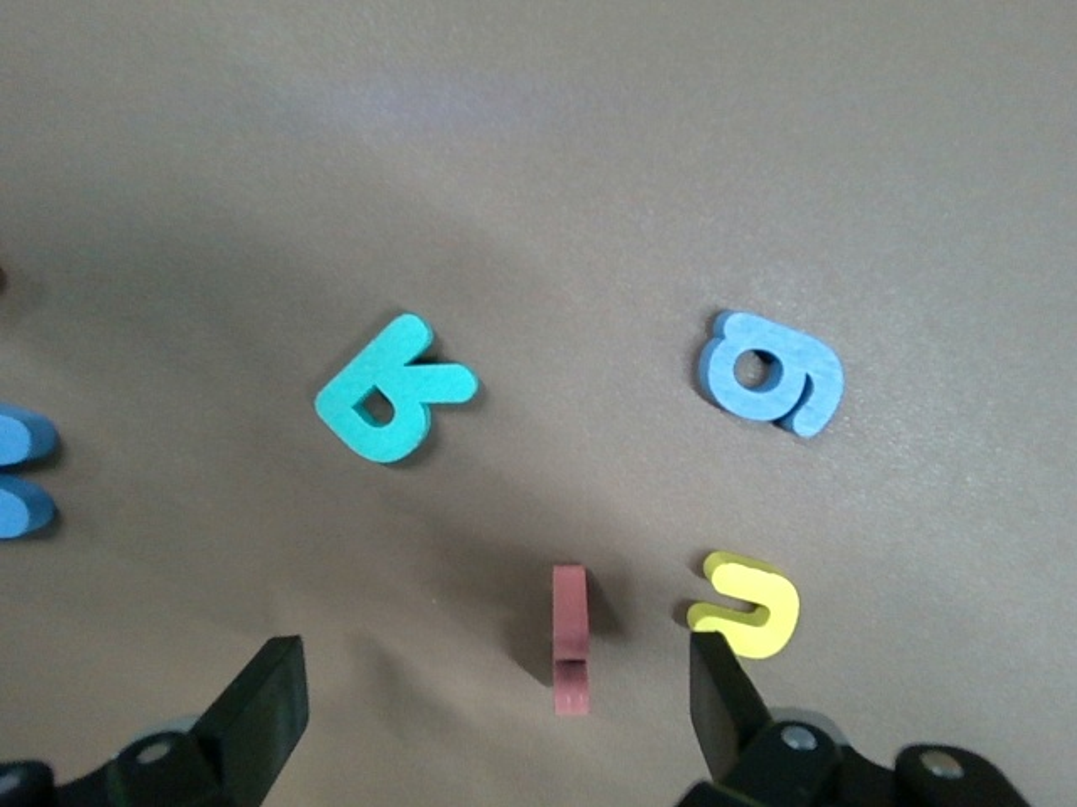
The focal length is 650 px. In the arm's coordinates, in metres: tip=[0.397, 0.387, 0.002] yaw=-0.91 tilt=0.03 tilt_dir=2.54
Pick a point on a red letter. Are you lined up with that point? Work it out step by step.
Red letter: pixel (572, 639)
Spot straight below the gripper: (501, 631)
Gap right in the picture ≈ 0.018 m
Gap up in the picture ≈ 0.009 m
Picture right, in the arm's axes = (cos(yaw), sin(yaw)) = (cos(-0.91), sin(-0.91)) = (0.614, -0.790)
Picture up, in the arm's axes = (-sin(yaw), cos(yaw)) = (0.790, 0.614)
Move = gap right × picture right + gap up × picture up = 0.018 × (0.614, -0.790) + 0.009 × (0.790, 0.614) = (0.018, -0.009) m
Target = tip + move = (0.397, 0.387) + (0.018, -0.009) = (0.415, 0.378) m
Distance to move = √(0.018² + (-0.009)²) = 0.02012 m
Lined up (within 0.02 m)? 0.02012 ≥ 0.02, so no
